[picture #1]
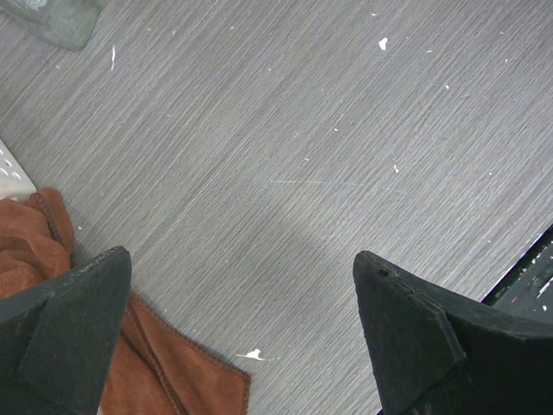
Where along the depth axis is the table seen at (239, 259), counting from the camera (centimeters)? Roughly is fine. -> 31
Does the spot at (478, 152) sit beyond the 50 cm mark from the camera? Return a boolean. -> false
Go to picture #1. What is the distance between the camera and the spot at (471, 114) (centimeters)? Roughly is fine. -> 31
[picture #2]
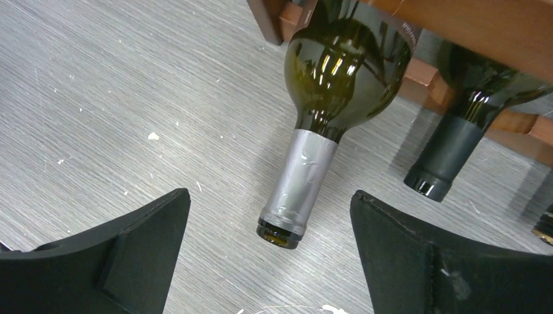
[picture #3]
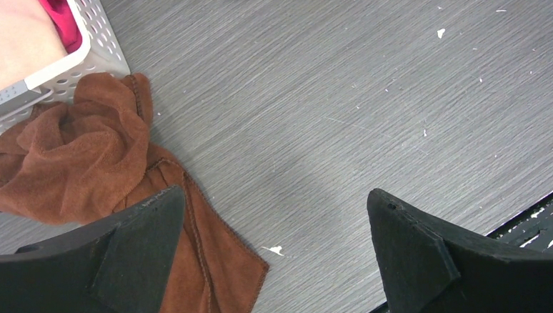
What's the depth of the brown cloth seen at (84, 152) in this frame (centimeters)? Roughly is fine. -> 26
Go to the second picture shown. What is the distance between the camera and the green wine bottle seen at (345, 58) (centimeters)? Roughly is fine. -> 15
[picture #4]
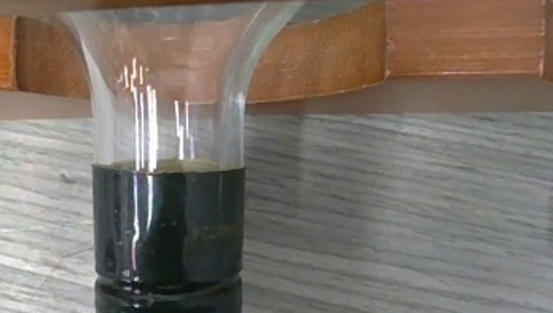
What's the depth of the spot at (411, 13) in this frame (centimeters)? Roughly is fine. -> 13
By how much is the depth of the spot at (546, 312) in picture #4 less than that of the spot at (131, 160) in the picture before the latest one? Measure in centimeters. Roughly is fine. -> 10
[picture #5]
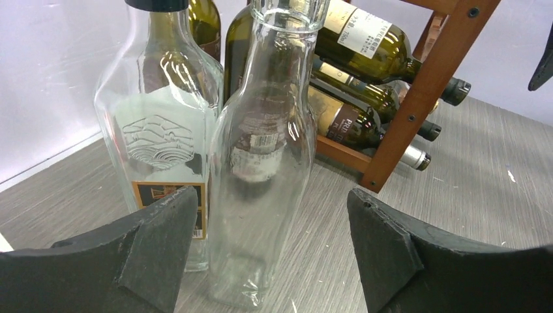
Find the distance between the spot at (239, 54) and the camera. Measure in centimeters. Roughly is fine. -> 23
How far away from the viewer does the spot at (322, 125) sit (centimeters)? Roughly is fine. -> 41
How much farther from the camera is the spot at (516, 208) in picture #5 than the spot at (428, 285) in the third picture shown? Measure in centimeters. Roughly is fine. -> 33
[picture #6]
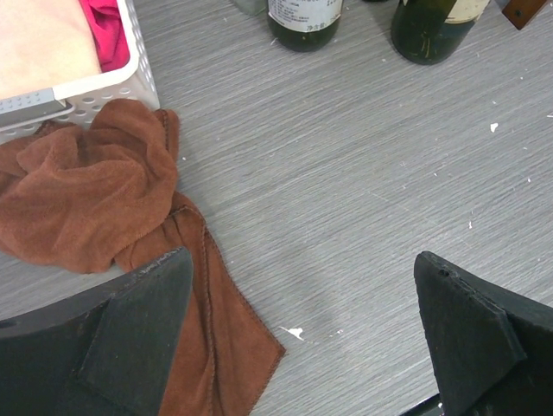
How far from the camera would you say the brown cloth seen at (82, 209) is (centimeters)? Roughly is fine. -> 29
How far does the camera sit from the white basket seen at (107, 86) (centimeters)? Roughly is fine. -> 29
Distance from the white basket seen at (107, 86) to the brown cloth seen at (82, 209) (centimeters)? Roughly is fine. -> 9
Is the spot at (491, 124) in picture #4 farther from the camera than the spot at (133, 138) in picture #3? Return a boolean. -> false
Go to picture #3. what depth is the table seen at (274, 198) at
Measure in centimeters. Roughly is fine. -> 31
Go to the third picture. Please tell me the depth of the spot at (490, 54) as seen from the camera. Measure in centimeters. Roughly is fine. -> 31
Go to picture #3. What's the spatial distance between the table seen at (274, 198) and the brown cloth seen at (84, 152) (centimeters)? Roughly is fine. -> 17
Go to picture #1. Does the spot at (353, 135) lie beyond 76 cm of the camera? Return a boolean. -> false
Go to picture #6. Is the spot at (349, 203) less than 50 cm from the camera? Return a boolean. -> true
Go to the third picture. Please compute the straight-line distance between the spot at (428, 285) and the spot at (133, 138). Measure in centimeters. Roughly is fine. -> 26
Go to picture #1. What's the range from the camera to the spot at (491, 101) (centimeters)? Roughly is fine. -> 31
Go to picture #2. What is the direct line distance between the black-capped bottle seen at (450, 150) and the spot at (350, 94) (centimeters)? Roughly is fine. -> 9
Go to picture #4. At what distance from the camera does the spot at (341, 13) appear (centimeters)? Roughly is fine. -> 14
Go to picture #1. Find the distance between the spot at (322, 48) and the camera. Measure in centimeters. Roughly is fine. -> 32
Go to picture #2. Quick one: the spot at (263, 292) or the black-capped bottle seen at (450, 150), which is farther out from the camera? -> spot at (263, 292)
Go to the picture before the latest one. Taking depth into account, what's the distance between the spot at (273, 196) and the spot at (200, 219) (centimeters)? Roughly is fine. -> 7
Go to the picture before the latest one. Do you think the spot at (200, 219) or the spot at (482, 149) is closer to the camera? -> spot at (200, 219)
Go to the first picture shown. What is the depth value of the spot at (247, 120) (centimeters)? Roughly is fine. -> 32
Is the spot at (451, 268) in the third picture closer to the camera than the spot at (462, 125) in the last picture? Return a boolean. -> true
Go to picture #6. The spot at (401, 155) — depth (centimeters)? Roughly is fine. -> 35
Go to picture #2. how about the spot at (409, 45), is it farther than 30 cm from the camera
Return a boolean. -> false
